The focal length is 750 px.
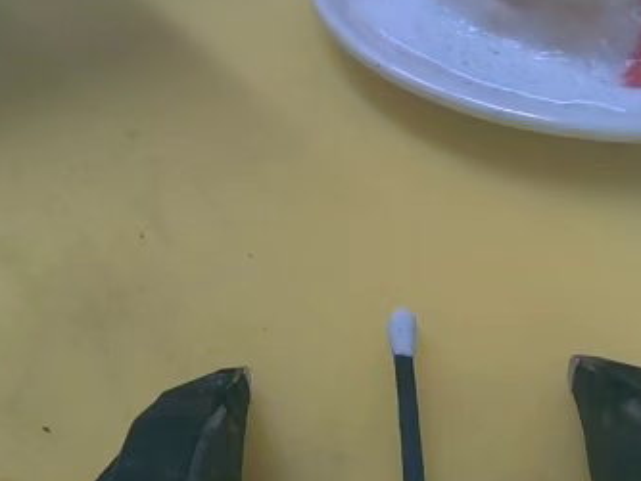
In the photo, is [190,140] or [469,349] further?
[190,140]

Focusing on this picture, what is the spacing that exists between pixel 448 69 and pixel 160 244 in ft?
0.191

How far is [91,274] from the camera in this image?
126 millimetres

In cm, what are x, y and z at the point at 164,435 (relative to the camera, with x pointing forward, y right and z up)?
(7.5, -1.6, -2.0)

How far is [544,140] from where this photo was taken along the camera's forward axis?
0.146 meters

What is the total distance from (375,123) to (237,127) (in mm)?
27

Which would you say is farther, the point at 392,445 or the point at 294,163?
the point at 294,163

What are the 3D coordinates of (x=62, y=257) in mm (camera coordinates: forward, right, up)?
(128, -44, -3)

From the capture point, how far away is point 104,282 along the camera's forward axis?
0.407 ft

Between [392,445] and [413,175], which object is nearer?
[392,445]

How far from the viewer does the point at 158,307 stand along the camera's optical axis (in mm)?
120

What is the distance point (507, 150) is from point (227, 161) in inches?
2.10

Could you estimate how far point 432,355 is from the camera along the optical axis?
0.356ft

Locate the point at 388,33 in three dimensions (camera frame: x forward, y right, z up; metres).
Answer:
(0.142, 0.013, 0.038)

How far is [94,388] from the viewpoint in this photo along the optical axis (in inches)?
4.35

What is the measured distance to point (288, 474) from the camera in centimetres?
9.8

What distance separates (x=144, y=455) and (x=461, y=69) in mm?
89

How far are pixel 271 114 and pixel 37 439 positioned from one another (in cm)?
7.8

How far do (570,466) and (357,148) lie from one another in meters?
0.074

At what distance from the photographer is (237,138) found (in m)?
0.149

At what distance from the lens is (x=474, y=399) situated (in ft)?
0.338
